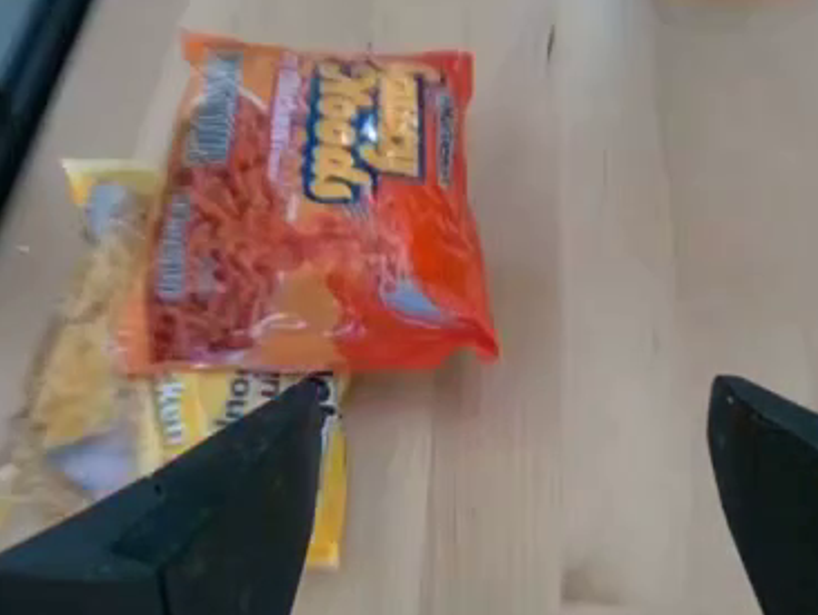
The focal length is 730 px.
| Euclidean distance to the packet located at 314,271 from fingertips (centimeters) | 14 |
